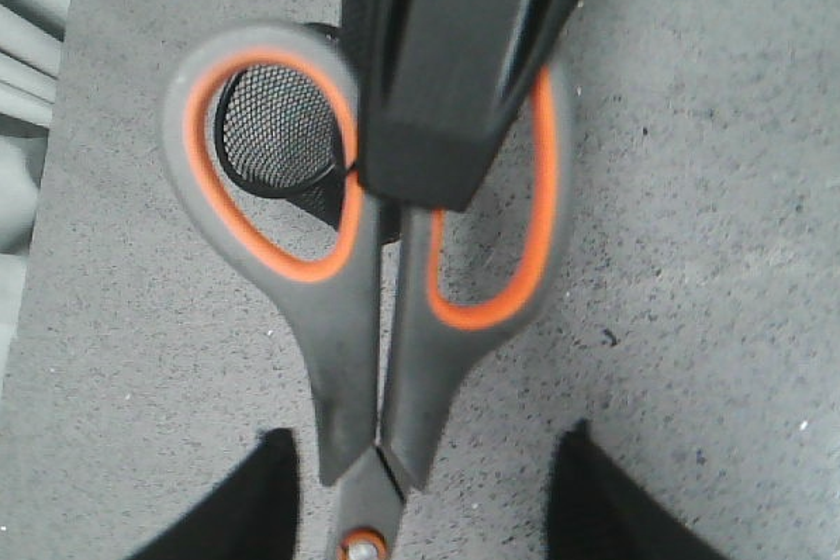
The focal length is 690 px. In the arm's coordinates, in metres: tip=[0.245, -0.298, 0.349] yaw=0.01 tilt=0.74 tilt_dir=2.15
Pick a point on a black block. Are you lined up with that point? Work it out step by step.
Black block: at (449, 86)
Going straight down, the gripper lands at: (629, 471)
Offset right in the image: about 0.011 m, ignoring height (the point only appears left of the landing spot because of the viewpoint)
Offset up in the image: about 0.063 m
Image right, in the arm's axes = (cos(yaw), sin(yaw)) = (cos(0.01), sin(0.01)) = (1.000, 0.010)
Image up, in the arm's axes = (-sin(yaw), cos(yaw)) = (-0.010, 1.000)
Move = offset right * image right + offset up * image up = 0.011 * (1.000, 0.010) + 0.063 * (-0.010, 1.000) = (0.010, 0.063) m
Target = tip + move = (0.245, -0.298) + (0.010, 0.063) = (0.255, -0.235) m
Length of the move = sqrt(0.010^2 + 0.063^2) = 0.064 m
Lined up (within 0.02 m)? 0.064 >= 0.02, so no
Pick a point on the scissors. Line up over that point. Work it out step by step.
Scissors: at (344, 382)
Going straight down, the gripper lands at: (629, 471)
Offset right in the image: about -0.020 m
Offset up in the image: about 0.018 m
Image right, in the arm's axes = (cos(yaw), sin(yaw)) = (cos(0.01), sin(0.01)) = (1.000, 0.010)
Image up, in the arm's axes = (-sin(yaw), cos(yaw)) = (-0.010, 1.000)
Move = offset right * image right + offset up * image up = -0.020 * (1.000, 0.010) + 0.018 * (-0.010, 1.000) = (-0.020, 0.018) m
Target = tip + move = (0.245, -0.298) + (-0.020, 0.018) = (0.225, -0.280) m
Length of the move = sqrt((-0.020)^2 + 0.018^2) = 0.027 m
Lined up already (within 0.02 m)? 0.027 >= 0.02, so no
